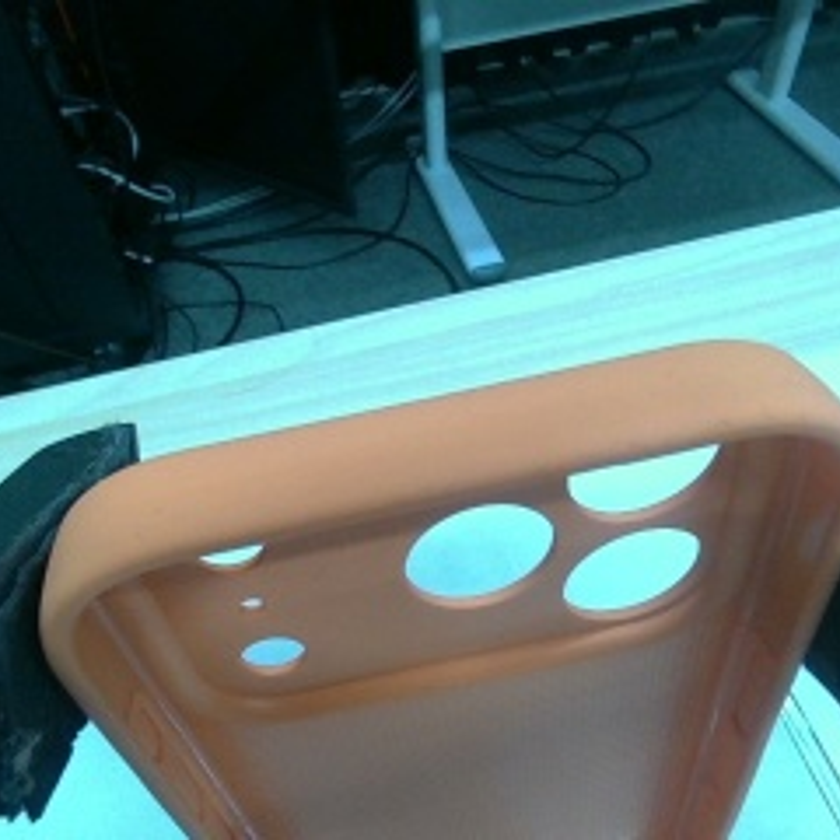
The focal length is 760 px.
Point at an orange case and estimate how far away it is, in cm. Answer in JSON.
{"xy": [505, 712], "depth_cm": 9.6}
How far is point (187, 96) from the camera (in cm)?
132.5
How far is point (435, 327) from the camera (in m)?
0.333
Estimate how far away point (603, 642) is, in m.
0.090
